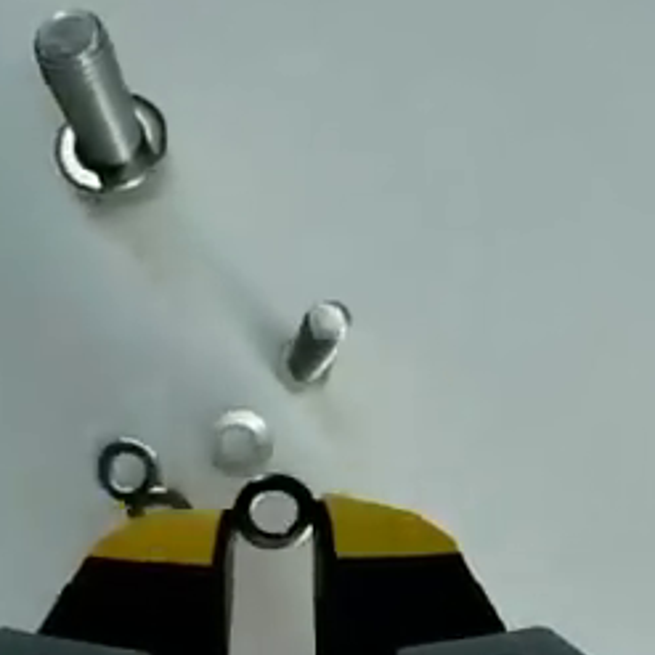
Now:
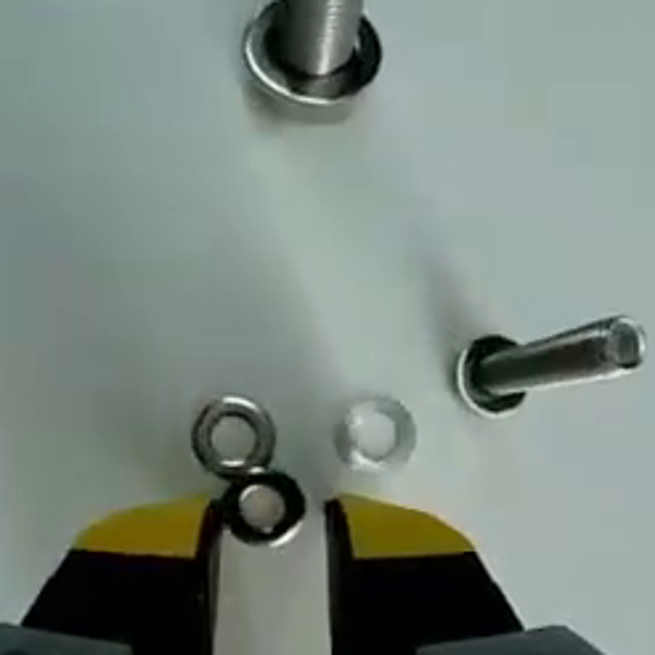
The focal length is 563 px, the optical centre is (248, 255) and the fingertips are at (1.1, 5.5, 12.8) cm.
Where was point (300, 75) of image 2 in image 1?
[108, 168]
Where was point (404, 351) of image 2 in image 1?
[242, 364]
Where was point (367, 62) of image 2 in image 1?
[154, 140]
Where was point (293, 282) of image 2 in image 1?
[141, 334]
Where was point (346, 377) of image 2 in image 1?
[202, 398]
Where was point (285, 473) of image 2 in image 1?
[174, 490]
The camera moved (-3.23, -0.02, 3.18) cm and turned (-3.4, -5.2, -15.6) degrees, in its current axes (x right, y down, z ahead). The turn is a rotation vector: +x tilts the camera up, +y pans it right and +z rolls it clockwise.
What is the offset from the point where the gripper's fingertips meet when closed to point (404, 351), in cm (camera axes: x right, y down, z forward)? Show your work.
Same point in image 1: (242, 364)
Lens distortion: small
Without the rotation = (242, 364) rotated by (3.4, 5.2, 15.6) degrees = (268, 331)
Parallax in x = 268 − 404 = -136 px
Pixels from centre = 268 − 248 = 20 px
Depth = (focal length × move right − pixels from centre × move ahead) ÷ parallax = (563 × (-3.23) − 20 × 3.18) ÷ (-136) = (-1818.49 − 63.6) ÷ (-136) = -1882.09 ÷ (-136) = 13.8 cm
Right of the camera ≈ 4.0 cm
Down from the camera ≈ 2.4 cm
From the fingertips = (right, down, depth) − fingertips = (4.0, 2.4, 13.8) − (1.1, 5.5, 12.8) = (2.9, -3.1, 1.0) cm
Would closing now pinch that exact spot? no
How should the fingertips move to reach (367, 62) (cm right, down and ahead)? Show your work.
Same point in image 1: (154, 140)
Lens distortion: large, but it mostly cancels out here
Without the rotation = (154, 140) rotated by (3.4, 5.2, 15.6) degrees = (243, 92)
Parallax in x = 243 − 367 = -124 px
Pixels from centre = 243 − 248 = -5 px
Depth = (focal length × move right − pixels from centre × move ahead) ÷ parallax = (563 × (-3.23) − (-5) × 3.18) ÷ (-124) = (-1818.49 − (-15.9)) ÷ (-124) = -1802.59 ÷ (-124) = 14.5 cm
Right of the camera ≈ 3.2 cm
Down from the camera ≈ -5.3 cm
From the fingertips = (right, down, depth) − fingertips = (3.2, -5.3, 14.5) − (1.1, 5.5, 12.8) = (2.1, -10.8, 1.7) cm
Would closing now pinch that exact spot? no
